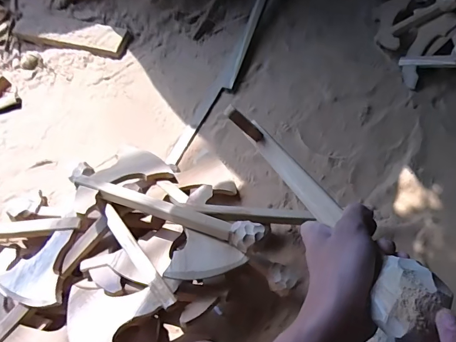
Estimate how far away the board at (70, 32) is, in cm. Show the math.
Edge pixels: (16, 22), (126, 41)
Real size ~ 32.0 cm
Apparent size = sqrt((126 - 16)**2 + (41 - 22)**2) = 112 px
Focal length ~ 370 px
Depth = focal length * real size / apparent size = 370 * 32.0 / 112 = 105.7 cm
